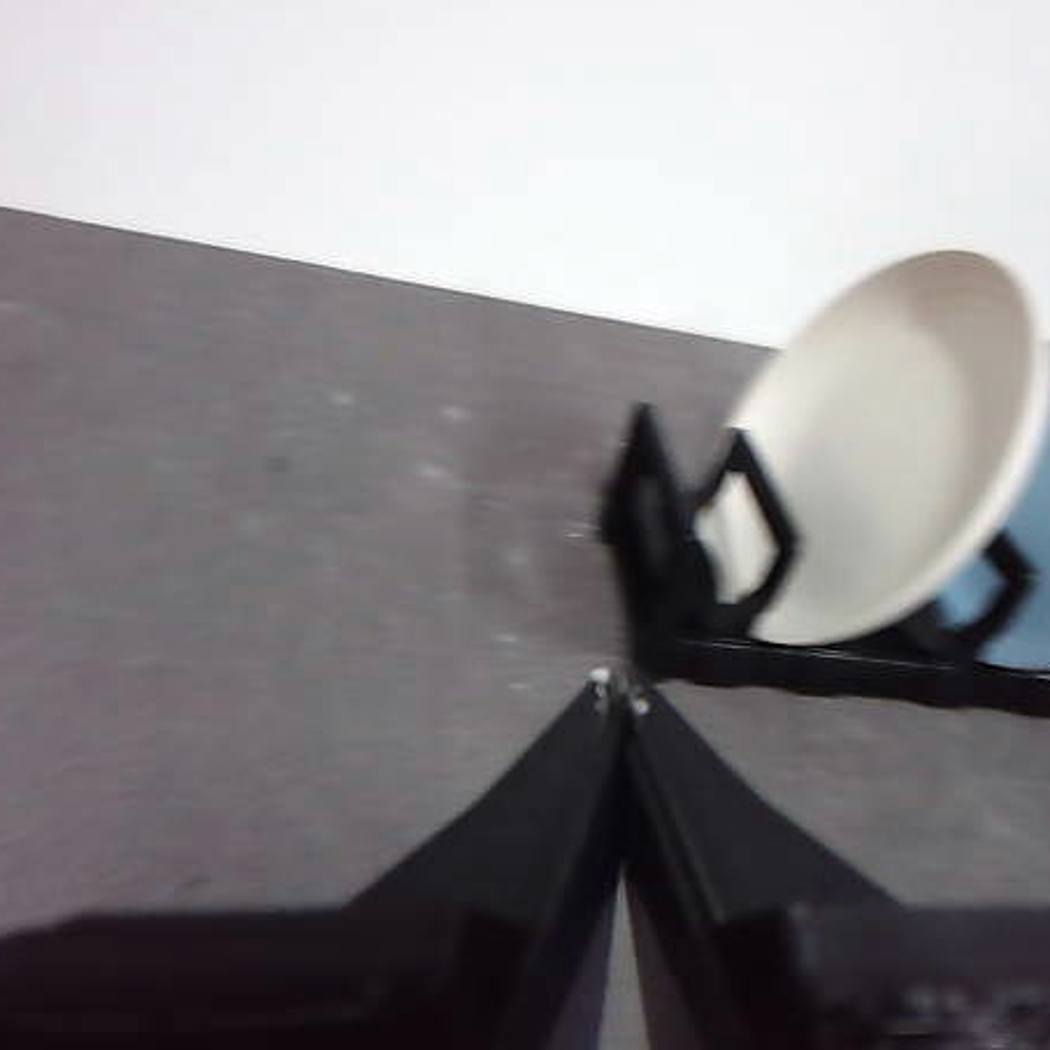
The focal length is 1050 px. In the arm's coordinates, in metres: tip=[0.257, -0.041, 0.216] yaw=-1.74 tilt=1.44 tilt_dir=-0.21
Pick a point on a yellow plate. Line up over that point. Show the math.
Yellow plate: at (893, 447)
Where the gripper would land: below the image
Gap right in the image ≈ 0.165 m
Gap up in the image ≈ 0.359 m
Image right, in the arm's axes = (cos(yaw), sin(yaw)) = (cos(-1.74), sin(-1.74)) = (-0.168, -0.986)
Image up, in the arm's axes = (-sin(yaw), cos(yaw)) = (0.986, -0.168)
Move = gap right * image right + gap up * image up = 0.165 * (-0.168, -0.986) + 0.359 * (0.986, -0.168) = (0.326, -0.223) m
Target = tip + move = (0.257, -0.041) + (0.326, -0.223) = (0.583, -0.264) m
Distance to move = sqrt(0.326^2 + (-0.223)^2) = 0.395 m
Lined up to begin with (within 0.02 m)? 0.395 >= 0.02, so no
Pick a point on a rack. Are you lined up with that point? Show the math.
Rack: at (974, 674)
Where the gripper would land: below the image
Gap right in the image ≈ 0.221 m
Gap up in the image ≈ 0.296 m
Image right, in the arm's axes = (cos(yaw), sin(yaw)) = (cos(-1.74), sin(-1.74)) = (-0.168, -0.986)
Image up, in the arm's axes = (-sin(yaw), cos(yaw)) = (0.986, -0.168)
Move = gap right * image right + gap up * image up = 0.221 * (-0.168, -0.986) + 0.296 * (0.986, -0.168) = (0.255, -0.268) m
Target = tip + move = (0.257, -0.041) + (0.255, -0.268) = (0.512, -0.309) m
Distance to move = sqrt(0.255^2 + (-0.268)^2) = 0.370 m
Lined up (within 0.02 m)? 0.370 >= 0.02, so no
